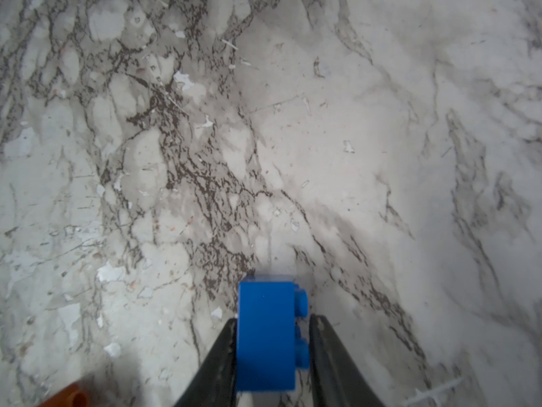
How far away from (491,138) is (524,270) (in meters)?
0.07

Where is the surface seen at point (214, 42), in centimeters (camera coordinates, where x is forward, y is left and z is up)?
(13.7, 3.4, 9.0)

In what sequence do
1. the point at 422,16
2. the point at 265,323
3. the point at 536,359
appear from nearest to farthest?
the point at 265,323
the point at 536,359
the point at 422,16

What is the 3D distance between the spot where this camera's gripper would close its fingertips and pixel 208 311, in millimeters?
31

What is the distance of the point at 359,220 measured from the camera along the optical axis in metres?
0.12

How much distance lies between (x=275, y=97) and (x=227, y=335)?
0.11 meters

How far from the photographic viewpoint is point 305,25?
14.1cm

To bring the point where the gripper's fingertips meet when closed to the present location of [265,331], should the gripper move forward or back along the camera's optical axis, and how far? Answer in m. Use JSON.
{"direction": "back", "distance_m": 0.017}

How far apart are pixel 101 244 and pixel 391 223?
0.474 feet

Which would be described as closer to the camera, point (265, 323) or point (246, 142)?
point (265, 323)

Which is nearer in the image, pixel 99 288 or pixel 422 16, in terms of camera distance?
pixel 99 288

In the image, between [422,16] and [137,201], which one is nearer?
[137,201]

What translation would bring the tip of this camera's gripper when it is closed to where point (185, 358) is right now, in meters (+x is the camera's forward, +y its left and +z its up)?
(0.006, 0.039, -0.014)

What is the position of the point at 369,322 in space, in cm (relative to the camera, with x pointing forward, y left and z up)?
(10.7, -4.6, -5.2)

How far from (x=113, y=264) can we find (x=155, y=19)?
13.6 centimetres

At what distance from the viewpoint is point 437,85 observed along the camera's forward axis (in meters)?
0.13

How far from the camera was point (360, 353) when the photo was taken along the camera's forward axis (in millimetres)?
104

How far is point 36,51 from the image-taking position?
0.13 metres

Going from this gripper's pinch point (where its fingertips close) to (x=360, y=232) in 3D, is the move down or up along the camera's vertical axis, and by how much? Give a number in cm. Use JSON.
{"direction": "up", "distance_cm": 3.6}

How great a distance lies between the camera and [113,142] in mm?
122

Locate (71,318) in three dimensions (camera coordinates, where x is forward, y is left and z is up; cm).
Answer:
(10.3, 9.0, -4.9)

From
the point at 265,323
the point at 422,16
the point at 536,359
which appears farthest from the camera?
the point at 422,16

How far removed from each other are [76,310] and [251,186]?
0.10 m

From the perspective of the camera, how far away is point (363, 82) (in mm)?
134

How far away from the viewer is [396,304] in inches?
4.29

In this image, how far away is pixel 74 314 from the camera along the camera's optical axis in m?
0.10

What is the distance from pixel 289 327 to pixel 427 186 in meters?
0.10
